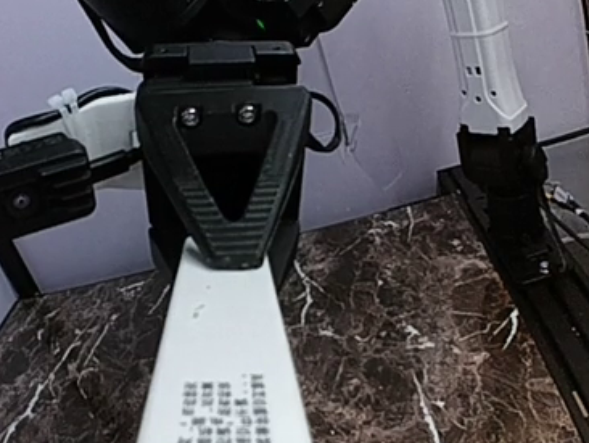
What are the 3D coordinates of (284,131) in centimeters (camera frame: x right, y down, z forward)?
(-0.3, -3.2, 19.2)

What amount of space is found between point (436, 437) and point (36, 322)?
606 mm

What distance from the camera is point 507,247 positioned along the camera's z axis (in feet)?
1.967

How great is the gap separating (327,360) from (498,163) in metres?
0.261

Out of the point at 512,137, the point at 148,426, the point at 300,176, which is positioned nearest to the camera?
the point at 148,426

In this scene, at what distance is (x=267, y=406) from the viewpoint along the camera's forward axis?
3.59 inches

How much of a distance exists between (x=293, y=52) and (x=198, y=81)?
40mm

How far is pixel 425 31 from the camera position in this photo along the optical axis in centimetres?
73.3

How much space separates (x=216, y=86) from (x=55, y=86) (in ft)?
2.151

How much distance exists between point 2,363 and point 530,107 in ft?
2.819

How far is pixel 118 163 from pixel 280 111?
8.3 cm

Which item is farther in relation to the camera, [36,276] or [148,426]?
[36,276]

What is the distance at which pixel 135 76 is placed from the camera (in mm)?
749

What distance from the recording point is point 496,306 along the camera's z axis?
21.16 inches

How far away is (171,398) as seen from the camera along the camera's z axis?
0.091m

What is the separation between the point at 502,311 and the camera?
1.729ft

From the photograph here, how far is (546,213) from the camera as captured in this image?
57.5cm

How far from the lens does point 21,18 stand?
70.1cm

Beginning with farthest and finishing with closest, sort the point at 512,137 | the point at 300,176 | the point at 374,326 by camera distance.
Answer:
the point at 374,326 > the point at 512,137 > the point at 300,176

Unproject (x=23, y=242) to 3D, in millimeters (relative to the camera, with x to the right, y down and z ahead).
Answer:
(-465, 39, 871)

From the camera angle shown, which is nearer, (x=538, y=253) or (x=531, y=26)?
(x=538, y=253)

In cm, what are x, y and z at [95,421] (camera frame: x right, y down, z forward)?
(-20.7, 21.6, 53.8)

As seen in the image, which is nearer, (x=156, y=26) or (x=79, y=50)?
(x=156, y=26)
